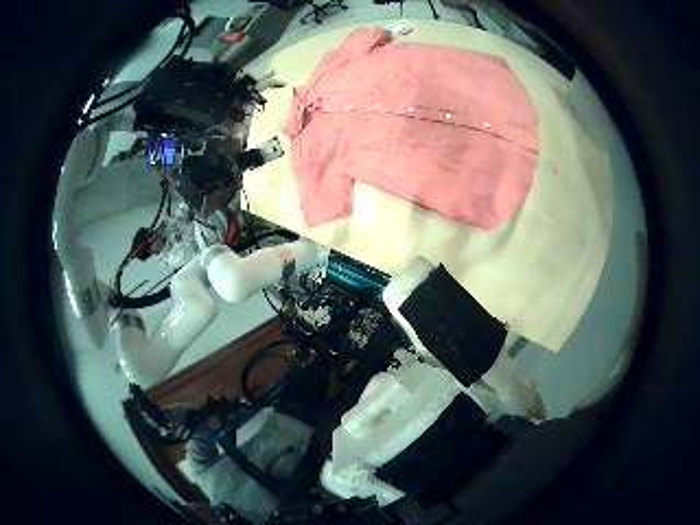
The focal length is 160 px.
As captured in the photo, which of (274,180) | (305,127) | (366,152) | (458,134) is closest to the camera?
(458,134)

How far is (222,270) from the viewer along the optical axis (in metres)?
0.291

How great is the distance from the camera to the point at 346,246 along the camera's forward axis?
1.388 ft

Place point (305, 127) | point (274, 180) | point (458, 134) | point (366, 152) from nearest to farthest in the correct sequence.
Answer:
point (458, 134) < point (366, 152) < point (305, 127) < point (274, 180)

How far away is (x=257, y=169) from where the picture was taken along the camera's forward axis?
543mm

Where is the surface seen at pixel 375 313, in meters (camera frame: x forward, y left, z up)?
(0.500, -0.098, -0.177)

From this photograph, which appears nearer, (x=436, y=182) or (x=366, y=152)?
(x=436, y=182)

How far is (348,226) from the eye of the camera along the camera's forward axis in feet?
1.330

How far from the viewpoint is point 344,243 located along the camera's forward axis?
1.394 ft

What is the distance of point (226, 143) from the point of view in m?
0.153

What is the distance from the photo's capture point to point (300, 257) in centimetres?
44.8

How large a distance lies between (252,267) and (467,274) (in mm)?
456

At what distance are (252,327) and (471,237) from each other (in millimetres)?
1855

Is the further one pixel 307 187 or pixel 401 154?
pixel 307 187

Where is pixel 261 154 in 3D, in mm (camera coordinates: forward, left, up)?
(190, 115, 144)

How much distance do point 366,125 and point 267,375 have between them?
1.757m

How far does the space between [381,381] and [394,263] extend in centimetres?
24.8

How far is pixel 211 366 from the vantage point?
0.972 meters

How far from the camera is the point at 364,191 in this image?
361 mm

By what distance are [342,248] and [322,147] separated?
0.275 meters

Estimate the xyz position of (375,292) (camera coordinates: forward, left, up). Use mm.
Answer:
(464, -89, -98)

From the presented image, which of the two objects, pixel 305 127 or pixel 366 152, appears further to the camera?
pixel 305 127

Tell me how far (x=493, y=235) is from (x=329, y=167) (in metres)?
0.400
